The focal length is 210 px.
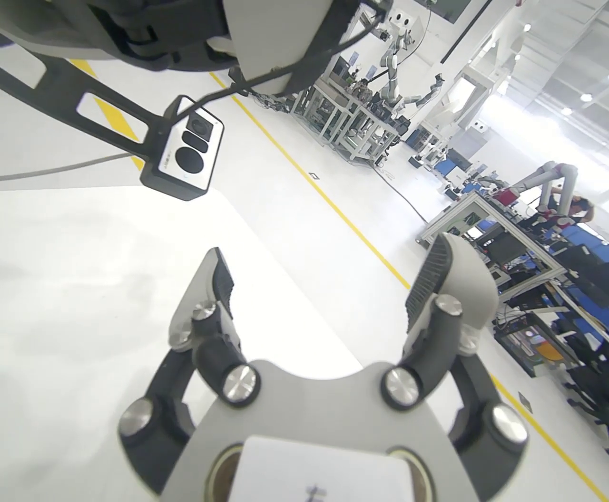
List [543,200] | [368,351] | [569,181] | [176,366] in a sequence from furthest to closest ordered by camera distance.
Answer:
[543,200] > [569,181] > [368,351] > [176,366]

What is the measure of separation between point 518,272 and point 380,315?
212.4cm

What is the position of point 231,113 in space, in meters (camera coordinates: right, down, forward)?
(-1.084, -1.438, 2.505)

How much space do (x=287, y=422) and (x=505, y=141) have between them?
23.319 feet

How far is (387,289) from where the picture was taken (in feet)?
6.099

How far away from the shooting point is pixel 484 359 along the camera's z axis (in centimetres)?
190.6

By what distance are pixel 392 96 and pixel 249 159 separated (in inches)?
104.42

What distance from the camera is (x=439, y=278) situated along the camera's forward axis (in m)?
0.082

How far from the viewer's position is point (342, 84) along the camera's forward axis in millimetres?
3808

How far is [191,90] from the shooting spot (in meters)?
2.303

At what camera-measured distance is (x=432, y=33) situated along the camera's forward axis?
454.7cm

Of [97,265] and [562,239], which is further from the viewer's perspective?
[562,239]

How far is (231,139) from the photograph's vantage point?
6.962 feet

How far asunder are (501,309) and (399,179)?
309.3cm

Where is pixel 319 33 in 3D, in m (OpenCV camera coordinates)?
(-0.001, -0.077, 0.082)

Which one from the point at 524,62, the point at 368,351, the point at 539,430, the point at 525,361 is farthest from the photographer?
the point at 524,62

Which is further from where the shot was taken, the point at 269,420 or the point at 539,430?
the point at 539,430

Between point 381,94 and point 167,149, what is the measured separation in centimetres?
411.9

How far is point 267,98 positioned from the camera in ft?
11.440

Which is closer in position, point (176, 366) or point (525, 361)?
point (176, 366)

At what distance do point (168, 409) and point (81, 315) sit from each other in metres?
0.316

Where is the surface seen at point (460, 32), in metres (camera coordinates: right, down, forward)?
(2.838, -4.166, 4.370)

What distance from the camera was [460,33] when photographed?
4375 mm
